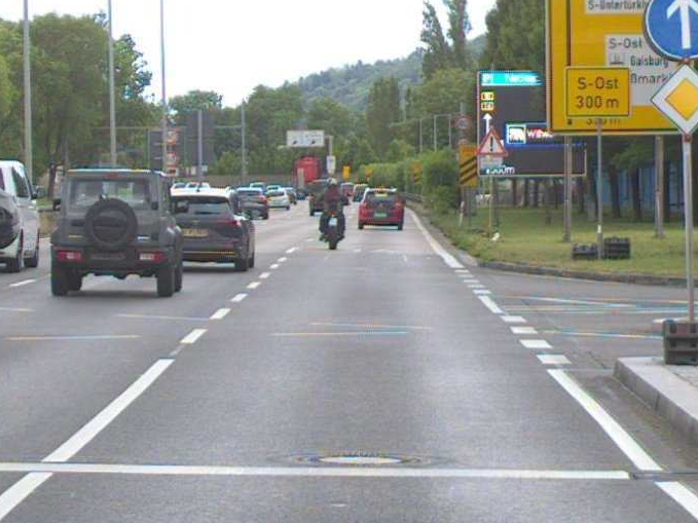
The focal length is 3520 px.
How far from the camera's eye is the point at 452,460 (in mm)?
20073

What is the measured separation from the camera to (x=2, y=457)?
64.5 ft

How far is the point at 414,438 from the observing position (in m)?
21.5

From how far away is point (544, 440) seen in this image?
70.0 ft

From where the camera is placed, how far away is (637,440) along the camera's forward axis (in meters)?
21.4

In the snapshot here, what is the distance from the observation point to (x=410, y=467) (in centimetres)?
1954

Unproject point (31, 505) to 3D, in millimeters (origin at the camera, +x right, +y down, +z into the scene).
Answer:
(-1506, 1147, 16752)

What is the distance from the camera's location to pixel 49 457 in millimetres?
19631

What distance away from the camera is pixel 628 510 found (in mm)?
16926

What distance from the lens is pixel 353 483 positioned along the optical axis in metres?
18.5
